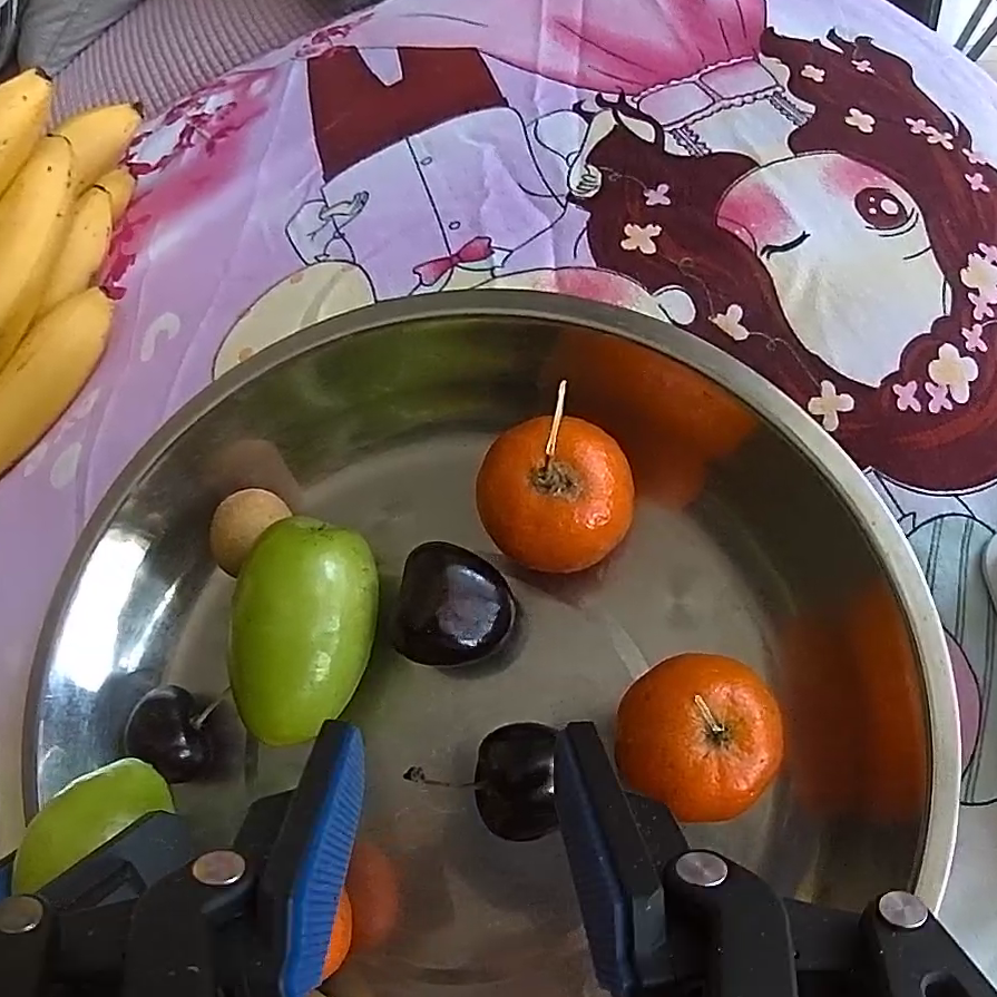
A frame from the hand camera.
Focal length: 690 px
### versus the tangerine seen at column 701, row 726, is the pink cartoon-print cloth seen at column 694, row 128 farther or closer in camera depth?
Farther

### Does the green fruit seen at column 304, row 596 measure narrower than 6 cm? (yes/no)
Yes

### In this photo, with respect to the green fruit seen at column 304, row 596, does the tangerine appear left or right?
Right

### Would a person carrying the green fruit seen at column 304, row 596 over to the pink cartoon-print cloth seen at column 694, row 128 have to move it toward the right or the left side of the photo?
Right

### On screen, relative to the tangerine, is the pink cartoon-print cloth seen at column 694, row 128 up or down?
Up

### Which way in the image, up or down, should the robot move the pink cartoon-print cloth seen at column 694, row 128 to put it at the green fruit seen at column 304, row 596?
Down

